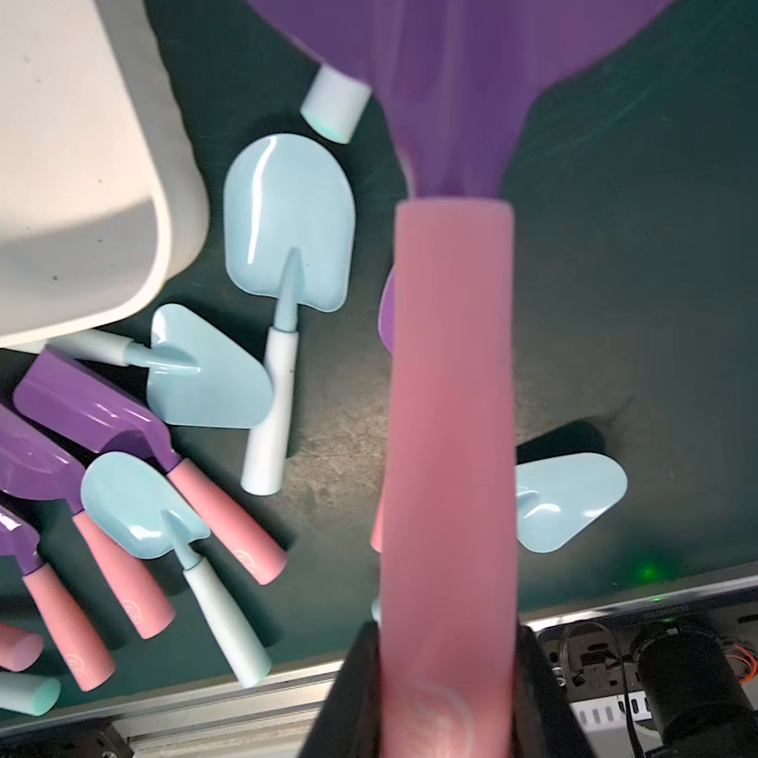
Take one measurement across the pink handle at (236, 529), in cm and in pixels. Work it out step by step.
Actual span ≈ 9.9 cm
Opposite edges: (177, 467), (278, 574)
Span in the image = √((278 - 177)² + (574 - 467)²) = 147 px
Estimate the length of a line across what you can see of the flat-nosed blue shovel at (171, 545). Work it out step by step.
Actual span ≈ 18.3 cm
Opposite edges: (94, 461), (262, 645)
Span in the image = √((262 - 94)² + (645 - 461)²) = 249 px
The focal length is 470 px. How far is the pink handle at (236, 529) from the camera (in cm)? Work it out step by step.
Depth = focal length · actual span / span in the image = 470 · 9.9 / 147 = 31.7 cm
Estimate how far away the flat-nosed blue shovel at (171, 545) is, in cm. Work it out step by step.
Depth = focal length · actual span / span in the image = 470 · 18.3 / 249 = 34.5 cm
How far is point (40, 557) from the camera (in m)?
0.37
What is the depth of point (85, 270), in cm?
26.8
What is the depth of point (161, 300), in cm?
29.0
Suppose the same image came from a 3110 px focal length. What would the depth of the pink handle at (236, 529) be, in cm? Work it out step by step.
Depth = focal length · actual span / span in the image = 3110 · 9.9 / 147 = 209.4 cm
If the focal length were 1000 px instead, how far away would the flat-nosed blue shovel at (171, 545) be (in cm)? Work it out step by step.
Depth = focal length · actual span / span in the image = 1000 · 18.3 / 249 = 73.5 cm
